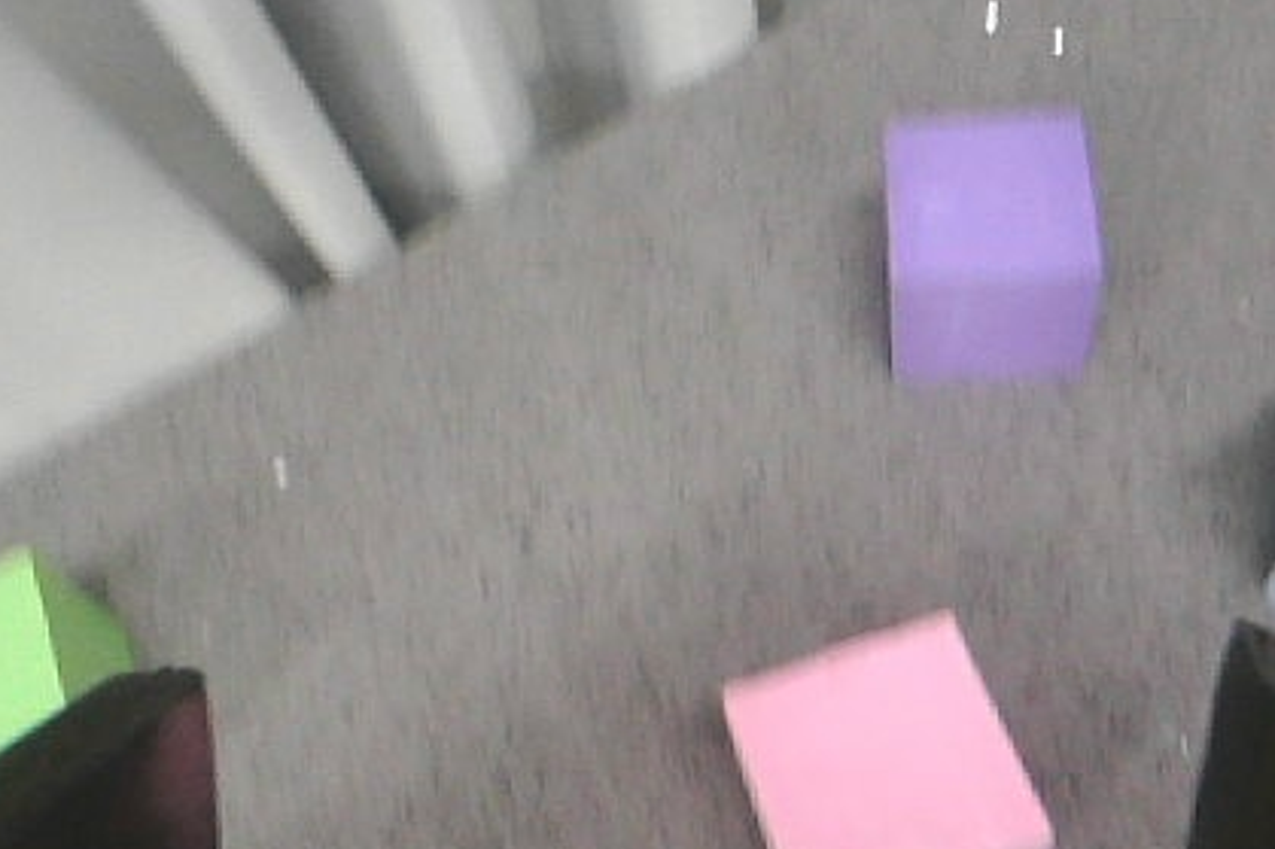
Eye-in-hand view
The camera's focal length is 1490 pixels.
how wide the purple cube is?
a: 31 mm
b: 59 mm
c: 16 mm
d: 9 mm
b
From this vantage point, how far off is the purple cube?
a: 847 mm
b: 432 mm
c: 220 mm
b
